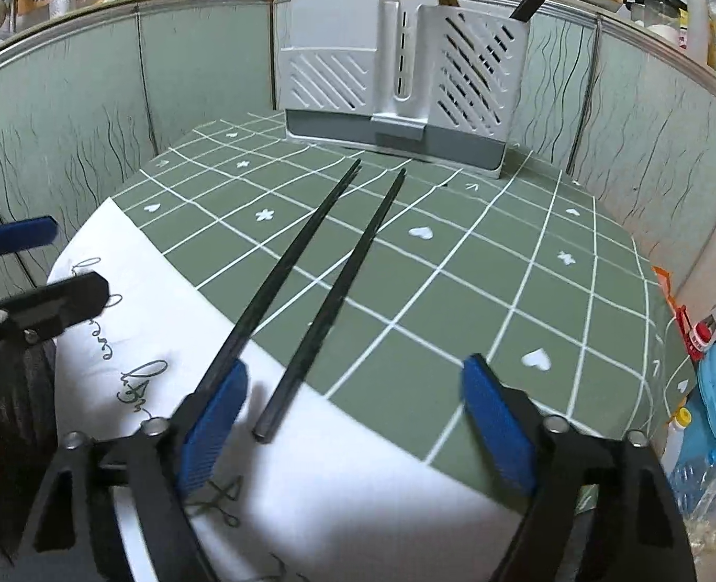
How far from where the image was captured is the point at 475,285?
17.3cm

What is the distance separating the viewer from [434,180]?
26.6cm

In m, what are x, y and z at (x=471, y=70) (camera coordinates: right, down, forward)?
(0.100, -0.190, 0.220)

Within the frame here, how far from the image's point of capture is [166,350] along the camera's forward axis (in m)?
0.133

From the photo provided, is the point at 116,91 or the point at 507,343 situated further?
the point at 116,91

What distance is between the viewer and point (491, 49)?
0.651 feet

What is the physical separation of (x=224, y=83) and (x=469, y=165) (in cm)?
79.9

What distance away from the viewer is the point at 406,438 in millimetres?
113

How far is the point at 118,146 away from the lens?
1.805ft

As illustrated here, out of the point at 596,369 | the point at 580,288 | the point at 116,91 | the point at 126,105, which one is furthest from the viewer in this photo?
the point at 126,105

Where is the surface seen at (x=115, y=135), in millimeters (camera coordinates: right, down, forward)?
(-568, -358, 527)

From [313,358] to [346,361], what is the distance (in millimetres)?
14

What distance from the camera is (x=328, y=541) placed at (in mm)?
84

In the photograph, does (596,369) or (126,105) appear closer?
(596,369)

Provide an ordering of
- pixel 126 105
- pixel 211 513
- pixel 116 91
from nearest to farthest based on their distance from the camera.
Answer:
pixel 211 513
pixel 116 91
pixel 126 105

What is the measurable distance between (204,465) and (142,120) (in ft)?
2.726

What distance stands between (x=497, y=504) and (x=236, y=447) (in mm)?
100

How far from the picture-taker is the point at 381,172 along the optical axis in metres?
0.270

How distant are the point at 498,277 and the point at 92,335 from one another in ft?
0.776

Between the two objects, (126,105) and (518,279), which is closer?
(518,279)

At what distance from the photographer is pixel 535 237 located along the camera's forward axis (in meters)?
0.212

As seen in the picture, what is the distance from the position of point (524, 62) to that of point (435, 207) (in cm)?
16.1

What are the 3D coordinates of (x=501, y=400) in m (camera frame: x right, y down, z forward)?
(0.043, 0.033, 0.087)
